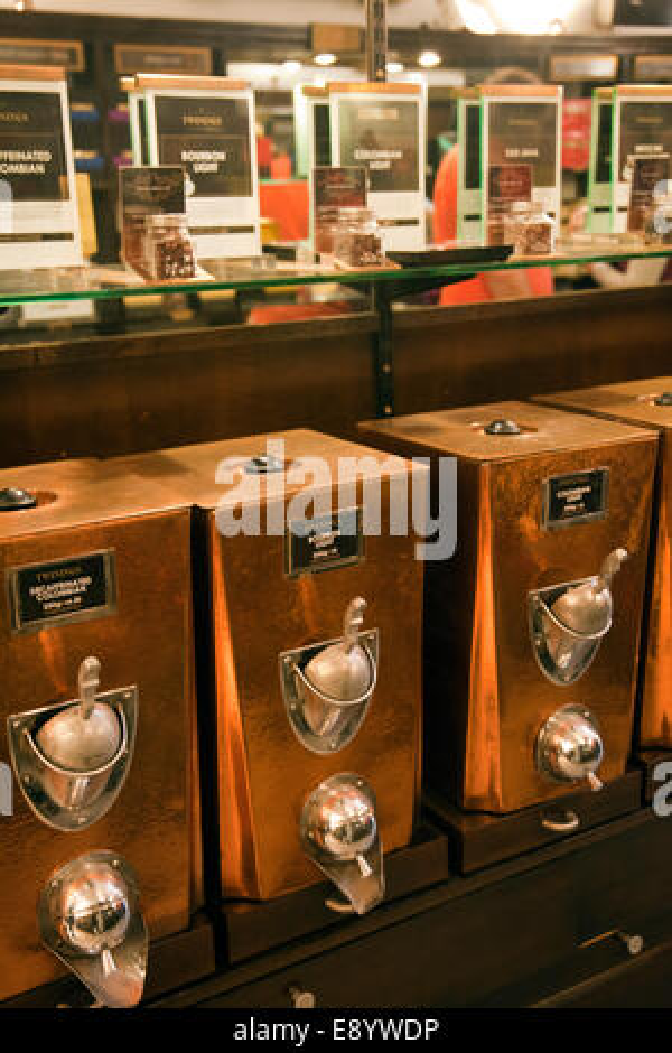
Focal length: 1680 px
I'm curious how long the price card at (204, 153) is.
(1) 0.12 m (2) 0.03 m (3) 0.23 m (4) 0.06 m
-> 3
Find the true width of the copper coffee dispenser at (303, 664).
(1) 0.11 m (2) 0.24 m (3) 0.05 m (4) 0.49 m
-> 2
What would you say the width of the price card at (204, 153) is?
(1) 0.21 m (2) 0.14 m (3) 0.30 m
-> 2
